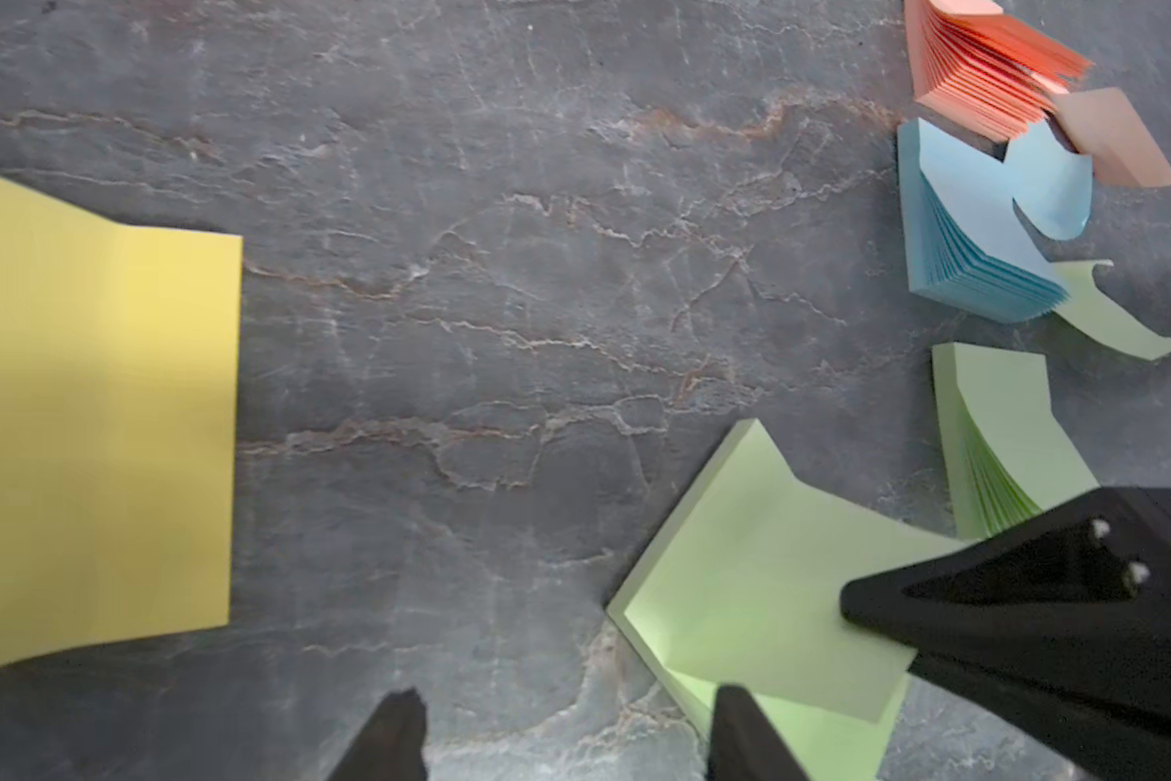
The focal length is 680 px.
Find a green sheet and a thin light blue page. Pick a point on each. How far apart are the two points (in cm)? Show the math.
Green sheet: pixel (700, 606), depth ≈ 18.7 cm
Thin light blue page: pixel (1047, 171), depth ≈ 38.4 cm
Difference across the image ≈ 28.9 cm
Depth difference = 38.4 − 18.7 = 19.7 cm
Distance = √(difference across the image² + depth difference²) = √(28.9² + 19.7²) = 35.0 cm
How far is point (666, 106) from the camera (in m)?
0.239
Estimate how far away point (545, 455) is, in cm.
18.9
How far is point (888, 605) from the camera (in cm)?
15.4
